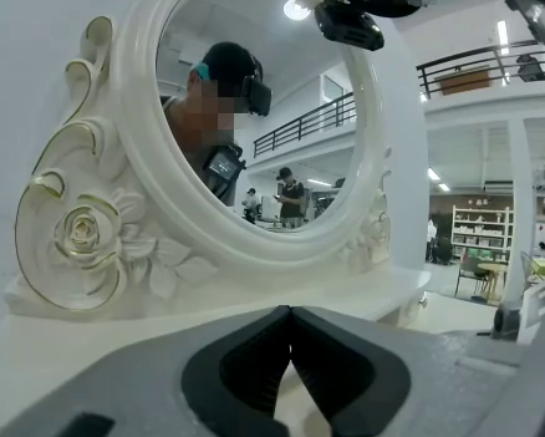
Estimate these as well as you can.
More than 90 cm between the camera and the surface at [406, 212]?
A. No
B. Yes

A

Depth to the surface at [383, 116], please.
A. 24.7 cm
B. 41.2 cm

B

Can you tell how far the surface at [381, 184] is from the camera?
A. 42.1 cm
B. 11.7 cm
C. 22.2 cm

A

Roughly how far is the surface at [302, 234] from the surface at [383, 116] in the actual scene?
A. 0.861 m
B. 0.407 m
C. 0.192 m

B

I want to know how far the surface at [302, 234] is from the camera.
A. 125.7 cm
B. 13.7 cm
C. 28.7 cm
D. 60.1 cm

C

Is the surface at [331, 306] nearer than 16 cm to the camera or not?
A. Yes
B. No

B

